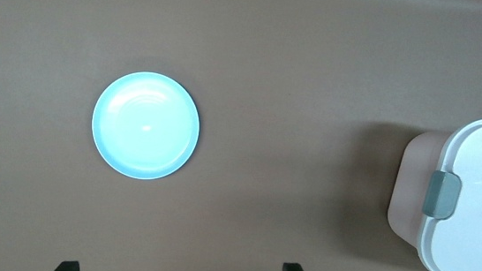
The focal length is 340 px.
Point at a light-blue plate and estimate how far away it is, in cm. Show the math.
Location: (145, 122)
Edge pixels: (92, 125), (199, 125)
Size in the image = 199 − 92 = 107 px
Real size ≈ 18.7 cm
Distance = focal length × real size / size in the image = 340 × 18.7 / 107 = 59.4 cm
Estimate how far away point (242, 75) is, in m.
0.604
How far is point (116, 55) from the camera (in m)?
0.599
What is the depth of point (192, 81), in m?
0.604
